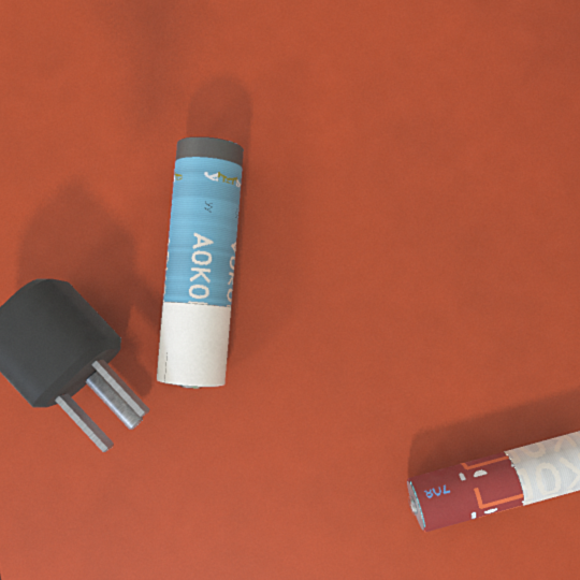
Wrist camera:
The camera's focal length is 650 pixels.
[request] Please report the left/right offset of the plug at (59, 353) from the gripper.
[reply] Left: 6.2 centimetres
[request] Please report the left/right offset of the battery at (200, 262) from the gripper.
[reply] Left: 2.9 centimetres
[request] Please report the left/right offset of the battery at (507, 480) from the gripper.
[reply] Right: 5.0 centimetres
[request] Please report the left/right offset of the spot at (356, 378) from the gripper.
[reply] Right: 1.3 centimetres
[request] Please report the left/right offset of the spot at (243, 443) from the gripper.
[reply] Left: 1.9 centimetres
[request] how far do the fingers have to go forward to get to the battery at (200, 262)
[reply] 8.0 centimetres
